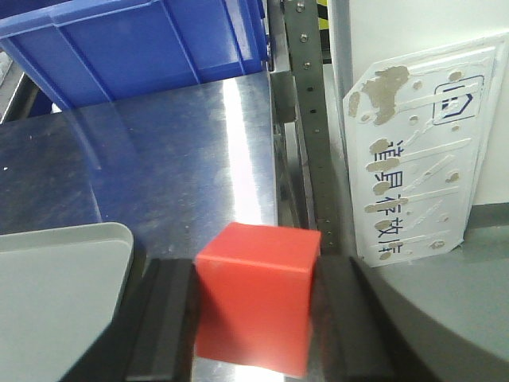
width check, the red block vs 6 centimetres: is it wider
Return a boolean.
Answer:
false
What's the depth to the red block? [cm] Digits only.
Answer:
11.1
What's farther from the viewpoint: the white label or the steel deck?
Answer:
white label
